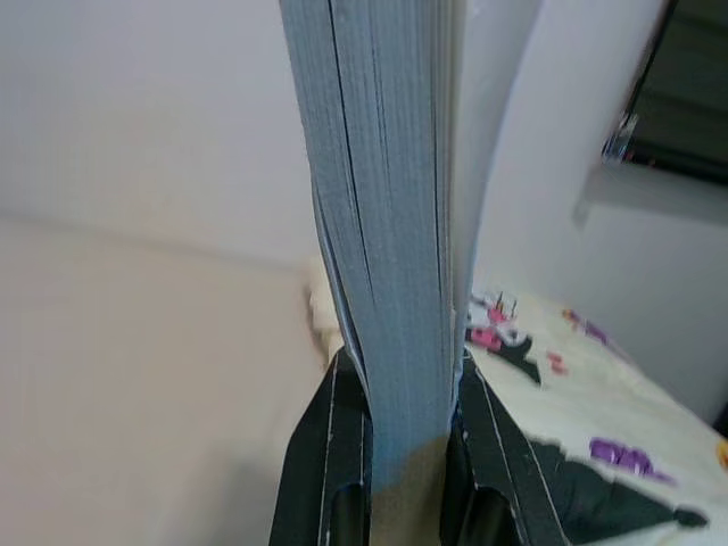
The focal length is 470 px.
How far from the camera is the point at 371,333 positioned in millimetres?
73

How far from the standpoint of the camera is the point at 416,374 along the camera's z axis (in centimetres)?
7.3

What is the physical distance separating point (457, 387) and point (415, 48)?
0.05 metres

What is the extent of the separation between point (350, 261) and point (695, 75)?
108.4 centimetres

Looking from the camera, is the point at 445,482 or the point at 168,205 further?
the point at 168,205

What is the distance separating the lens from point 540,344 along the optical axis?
77.5cm

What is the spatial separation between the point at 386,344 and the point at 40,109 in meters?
0.96

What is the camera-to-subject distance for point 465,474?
0.07m

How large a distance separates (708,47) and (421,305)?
1095mm

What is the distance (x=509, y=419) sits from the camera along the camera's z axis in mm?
74

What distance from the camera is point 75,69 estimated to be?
0.79m

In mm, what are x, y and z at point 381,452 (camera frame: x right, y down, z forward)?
(2, 30, 76)

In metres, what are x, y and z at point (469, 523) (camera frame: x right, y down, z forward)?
(0.015, 0.037, 0.068)

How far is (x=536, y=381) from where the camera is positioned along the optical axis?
64.1 cm

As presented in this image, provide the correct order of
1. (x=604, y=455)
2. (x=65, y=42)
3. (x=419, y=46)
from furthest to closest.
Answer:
1. (x=65, y=42)
2. (x=604, y=455)
3. (x=419, y=46)

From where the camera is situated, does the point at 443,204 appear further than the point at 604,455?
No

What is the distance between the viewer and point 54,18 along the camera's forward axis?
2.551ft

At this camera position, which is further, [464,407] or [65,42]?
[65,42]

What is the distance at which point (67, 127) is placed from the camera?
80.2cm

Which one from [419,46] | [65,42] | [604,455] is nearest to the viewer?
[419,46]

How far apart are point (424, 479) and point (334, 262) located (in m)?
0.04

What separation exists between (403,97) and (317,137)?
14 millimetres

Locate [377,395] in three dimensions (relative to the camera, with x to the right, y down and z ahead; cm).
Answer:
(0.2, 2.0, 7.4)
